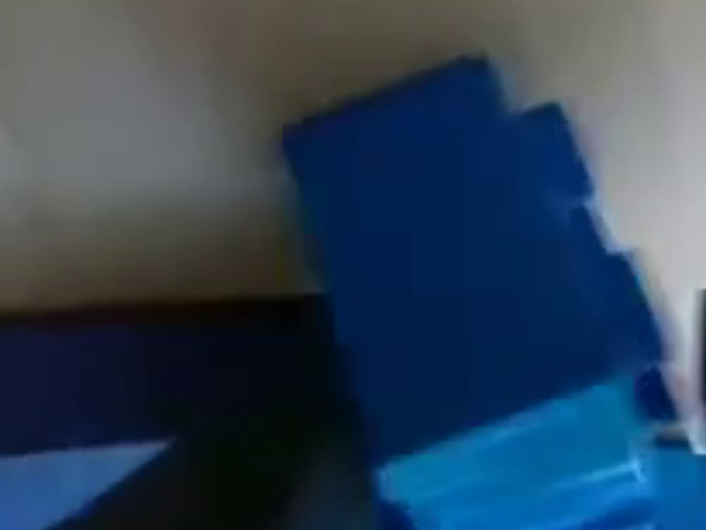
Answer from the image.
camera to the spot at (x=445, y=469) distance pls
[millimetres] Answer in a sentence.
The range from the camera to the spot at (x=445, y=469) is 88 millimetres.
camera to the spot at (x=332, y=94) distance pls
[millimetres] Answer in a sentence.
The range from the camera to the spot at (x=332, y=94) is 95 millimetres.
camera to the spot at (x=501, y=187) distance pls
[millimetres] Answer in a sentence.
The range from the camera to the spot at (x=501, y=187) is 89 millimetres.
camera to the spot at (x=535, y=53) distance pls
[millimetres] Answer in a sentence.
The range from the camera to the spot at (x=535, y=53) is 96 millimetres.
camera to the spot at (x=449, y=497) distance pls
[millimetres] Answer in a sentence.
The range from the camera to the spot at (x=449, y=497) is 93 millimetres.
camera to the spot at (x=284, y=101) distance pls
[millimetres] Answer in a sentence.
The range from the camera to the spot at (x=284, y=101) is 94 millimetres.
